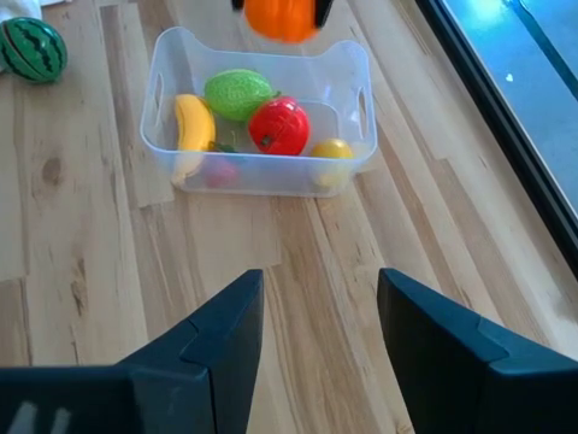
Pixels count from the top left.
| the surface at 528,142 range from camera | 44 cm |
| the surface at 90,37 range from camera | 46 cm |
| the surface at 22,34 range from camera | 38 cm |
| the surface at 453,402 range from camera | 7 cm |
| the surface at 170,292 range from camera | 34 cm |
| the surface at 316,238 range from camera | 38 cm |
